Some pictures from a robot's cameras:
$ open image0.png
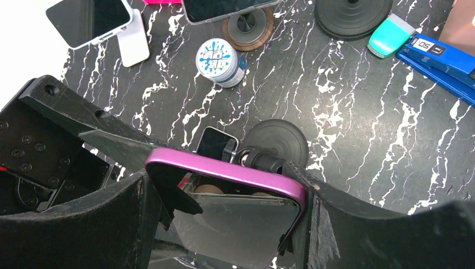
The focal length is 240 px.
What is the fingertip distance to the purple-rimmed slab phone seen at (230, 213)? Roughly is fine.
4 cm from the fingertips.
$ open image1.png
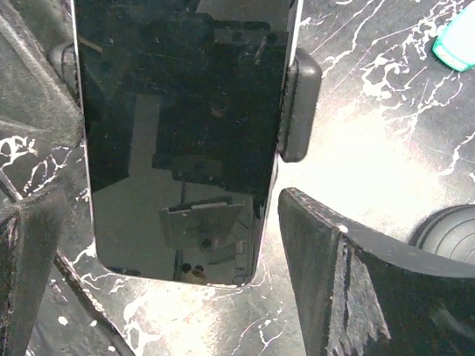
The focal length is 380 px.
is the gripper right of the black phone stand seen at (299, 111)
nope
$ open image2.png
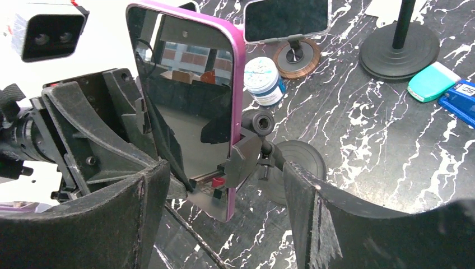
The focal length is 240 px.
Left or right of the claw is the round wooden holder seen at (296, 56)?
Right, no doubt.
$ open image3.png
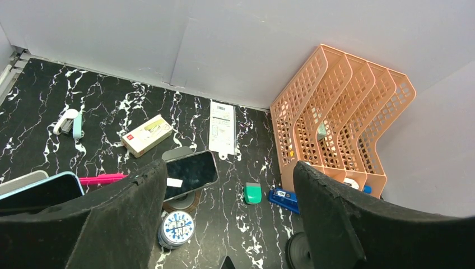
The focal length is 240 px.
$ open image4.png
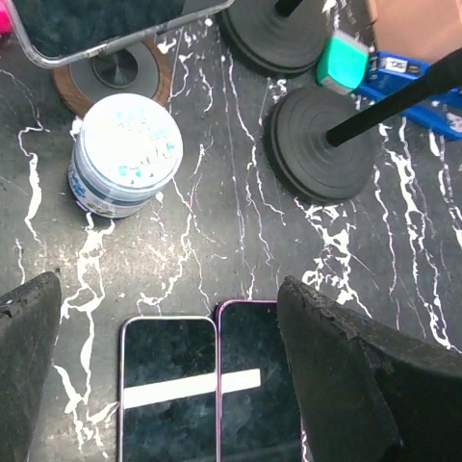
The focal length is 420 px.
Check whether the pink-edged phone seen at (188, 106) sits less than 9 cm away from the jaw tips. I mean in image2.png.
yep
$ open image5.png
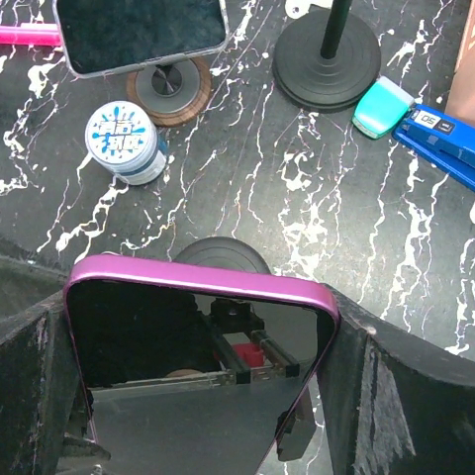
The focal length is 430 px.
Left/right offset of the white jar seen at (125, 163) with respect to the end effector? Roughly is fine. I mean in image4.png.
Looks like 3 cm to the left.
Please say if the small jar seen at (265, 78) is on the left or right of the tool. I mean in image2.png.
It's right for the small jar seen at (265, 78).
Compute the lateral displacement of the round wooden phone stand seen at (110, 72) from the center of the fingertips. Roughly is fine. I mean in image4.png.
About 5 cm to the left.
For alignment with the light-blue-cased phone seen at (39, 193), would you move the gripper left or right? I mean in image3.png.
Left, that's it.
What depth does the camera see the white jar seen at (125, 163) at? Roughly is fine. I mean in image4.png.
Approximately 25 cm.
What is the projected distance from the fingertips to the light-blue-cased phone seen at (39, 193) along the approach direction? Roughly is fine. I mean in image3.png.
The light-blue-cased phone seen at (39, 193) is 9 cm ahead.
